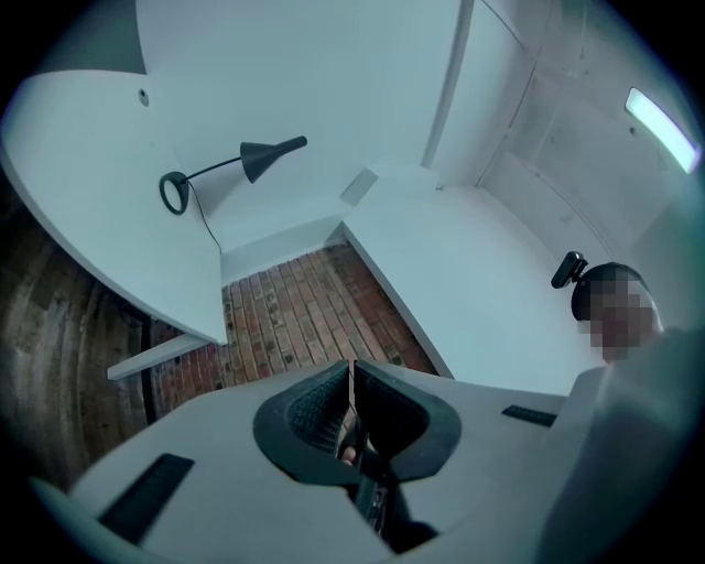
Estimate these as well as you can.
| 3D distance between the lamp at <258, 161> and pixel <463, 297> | 90.4 centimetres. |
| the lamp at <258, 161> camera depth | 39.9 centimetres. |
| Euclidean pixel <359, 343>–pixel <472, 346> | 44.2 centimetres. |
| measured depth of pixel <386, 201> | 88.2 centimetres. |
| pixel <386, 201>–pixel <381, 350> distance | 78.3 centimetres. |
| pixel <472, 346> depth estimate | 52.1 centimetres. |
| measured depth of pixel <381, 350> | 64.5 centimetres. |
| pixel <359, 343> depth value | 65.8 centimetres. |
